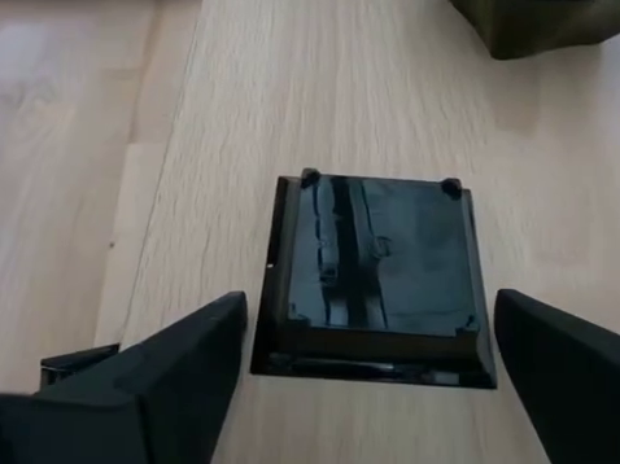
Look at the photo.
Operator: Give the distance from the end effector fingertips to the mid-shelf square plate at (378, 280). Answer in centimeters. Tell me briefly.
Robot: The distance from the fingertips to the mid-shelf square plate at (378, 280) is 1.0 centimeters.
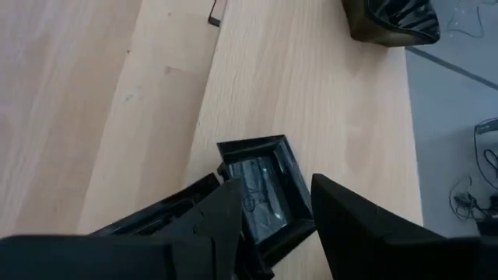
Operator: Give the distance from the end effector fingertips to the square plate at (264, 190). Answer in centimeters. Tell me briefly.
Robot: The distance from the fingertips to the square plate at (264, 190) is 3.5 centimeters.
